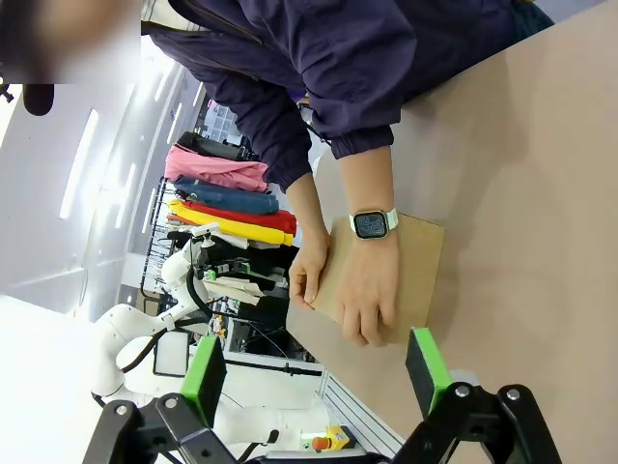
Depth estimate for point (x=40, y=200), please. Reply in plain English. From where the picture was taken, point (x=40, y=200) is about 230.5 centimeters away.
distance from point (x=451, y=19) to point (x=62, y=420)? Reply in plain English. As the crow flies, point (x=451, y=19) to point (x=62, y=420) is 171.3 centimeters.
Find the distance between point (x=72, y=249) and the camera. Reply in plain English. The image puts point (x=72, y=249) at a depth of 322.8 centimeters.
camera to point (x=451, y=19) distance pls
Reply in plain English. Point (x=451, y=19) lies at roughly 44.7 centimeters from the camera.
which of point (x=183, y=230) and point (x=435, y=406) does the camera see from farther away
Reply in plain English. When point (x=183, y=230) and point (x=435, y=406) are compared by camera distance, the farther is point (x=183, y=230).
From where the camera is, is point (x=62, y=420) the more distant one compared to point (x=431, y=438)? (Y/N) Y.
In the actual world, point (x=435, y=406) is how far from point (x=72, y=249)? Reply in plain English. A straight line from point (x=435, y=406) to point (x=72, y=249) would be 409.5 centimeters long.
